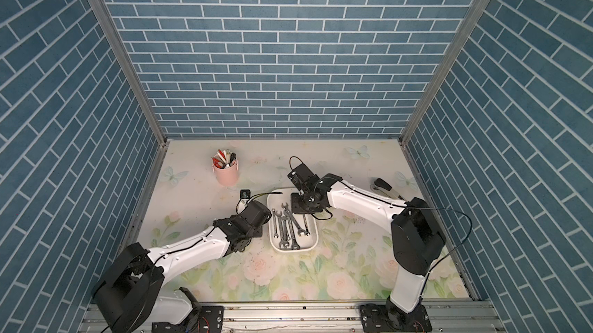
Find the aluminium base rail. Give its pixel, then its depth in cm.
(295, 317), 76.6 cm
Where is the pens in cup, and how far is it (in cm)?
(225, 158), 103.2 cm
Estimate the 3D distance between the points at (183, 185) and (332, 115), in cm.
72.3
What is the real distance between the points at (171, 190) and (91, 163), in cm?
32.4
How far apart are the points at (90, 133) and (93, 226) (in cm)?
29.0
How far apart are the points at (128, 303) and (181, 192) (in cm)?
65.9
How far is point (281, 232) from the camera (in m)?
0.929
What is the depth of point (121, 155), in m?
0.942
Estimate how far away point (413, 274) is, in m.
0.508
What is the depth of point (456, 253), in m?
0.936
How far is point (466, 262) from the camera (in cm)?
88.8
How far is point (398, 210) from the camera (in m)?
0.515
